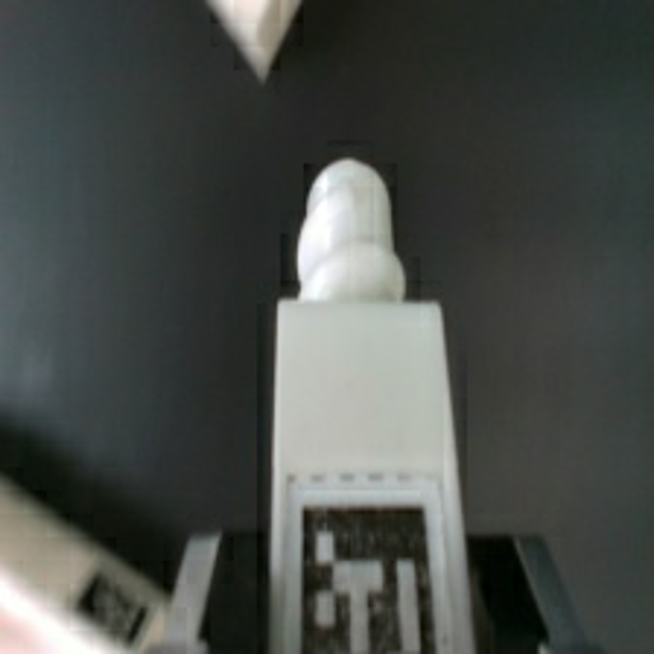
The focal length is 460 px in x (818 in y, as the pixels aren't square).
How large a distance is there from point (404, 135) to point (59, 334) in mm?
134

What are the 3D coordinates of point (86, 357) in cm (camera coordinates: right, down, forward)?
(-9.1, 0.7, 17.1)

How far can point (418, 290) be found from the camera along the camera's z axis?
0.576ft

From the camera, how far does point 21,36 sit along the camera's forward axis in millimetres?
168

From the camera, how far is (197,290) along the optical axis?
0.172 m

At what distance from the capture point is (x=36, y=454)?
17.1 centimetres

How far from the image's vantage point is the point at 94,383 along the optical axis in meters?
0.171

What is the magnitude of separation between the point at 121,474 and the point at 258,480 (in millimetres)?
51

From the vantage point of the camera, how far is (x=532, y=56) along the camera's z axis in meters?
0.175

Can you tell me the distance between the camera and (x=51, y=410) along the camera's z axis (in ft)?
0.561

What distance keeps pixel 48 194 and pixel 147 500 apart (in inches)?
2.87

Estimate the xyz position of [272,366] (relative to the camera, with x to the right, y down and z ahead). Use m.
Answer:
(-0.022, 0.009, 0.174)

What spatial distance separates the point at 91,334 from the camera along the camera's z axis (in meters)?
0.171

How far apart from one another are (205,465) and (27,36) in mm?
110
